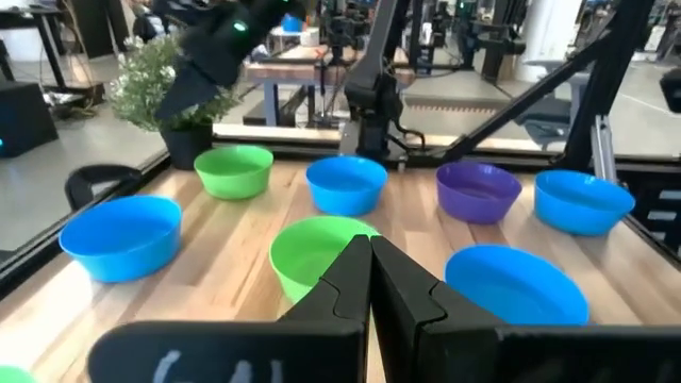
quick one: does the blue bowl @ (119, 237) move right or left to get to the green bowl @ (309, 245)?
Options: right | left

right

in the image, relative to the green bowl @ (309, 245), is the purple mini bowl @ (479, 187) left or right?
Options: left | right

right

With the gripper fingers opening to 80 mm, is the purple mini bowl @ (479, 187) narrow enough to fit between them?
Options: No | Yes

No

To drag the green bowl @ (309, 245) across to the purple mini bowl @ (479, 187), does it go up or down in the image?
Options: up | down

up

